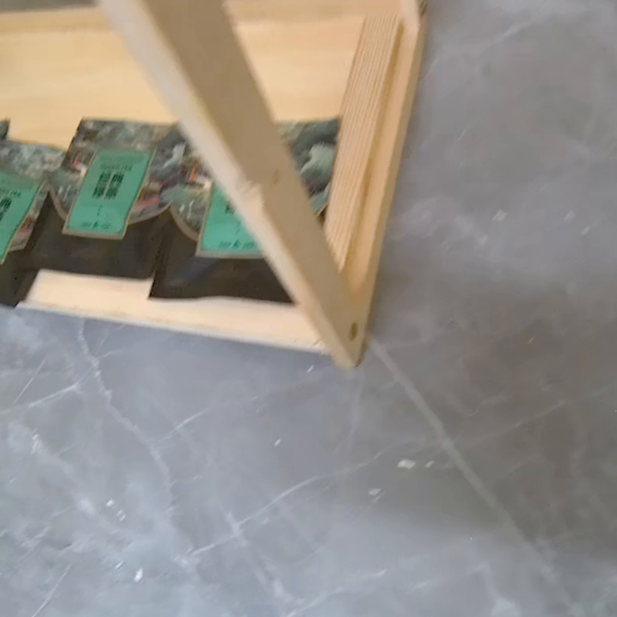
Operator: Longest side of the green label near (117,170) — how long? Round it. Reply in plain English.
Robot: From one end to the other, the green label near (117,170) is roughly 2 in.
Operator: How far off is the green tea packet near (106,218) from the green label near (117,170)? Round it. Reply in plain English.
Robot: The distance from the green label near (117,170) to the green tea packet near (106,218) is 1 in.
